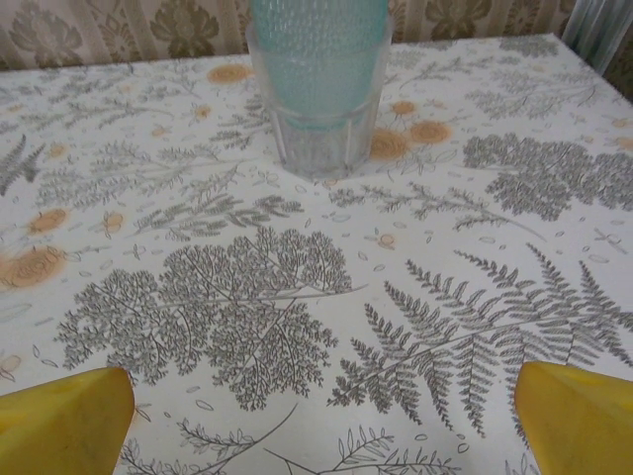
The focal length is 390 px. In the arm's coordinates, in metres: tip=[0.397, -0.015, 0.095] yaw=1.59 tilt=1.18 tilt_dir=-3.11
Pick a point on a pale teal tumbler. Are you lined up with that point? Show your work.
Pale teal tumbler: at (316, 83)
Spot straight below the gripper: (332, 464)
Offset right in the image ≈ -0.001 m
Offset up in the image ≈ 0.164 m
Image right, in the arm's axes = (cos(yaw), sin(yaw)) = (cos(1.59), sin(1.59)) = (-0.019, 1.000)
Image up, in the arm's axes = (-sin(yaw), cos(yaw)) = (-1.000, -0.019)
Move = offset right × image right + offset up × image up = -0.001 × (-0.019, 1.000) + 0.164 × (-1.000, -0.019) = (-0.164, -0.004) m
Target = tip + move = (0.397, -0.015) + (-0.164, -0.004) = (0.233, -0.019) m
Length of the move = √((-0.164)² + (-0.004)²) = 0.164 m
Lined up (within 0.02 m)? 0.164 ≥ 0.02, so no
